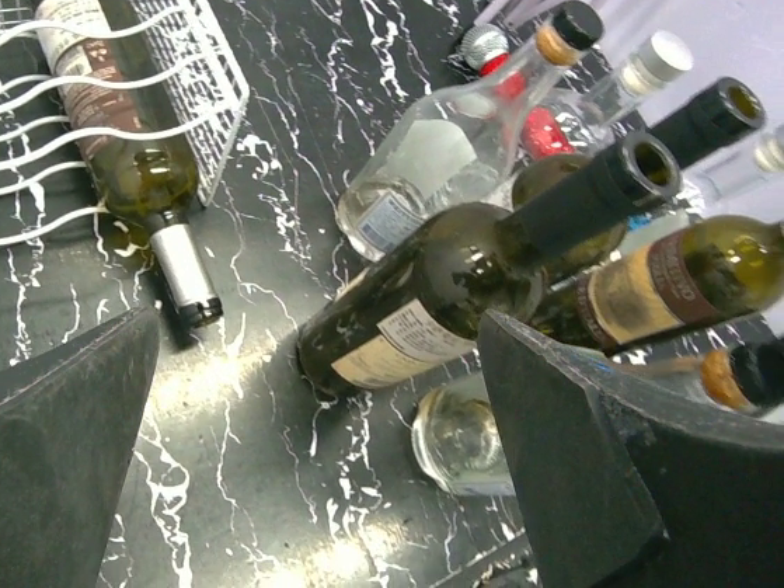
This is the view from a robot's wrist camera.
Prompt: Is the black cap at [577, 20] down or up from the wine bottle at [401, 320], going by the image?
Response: Up.

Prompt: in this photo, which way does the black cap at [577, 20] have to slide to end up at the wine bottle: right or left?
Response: Left.

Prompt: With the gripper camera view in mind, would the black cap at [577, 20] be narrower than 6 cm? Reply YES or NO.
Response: YES.

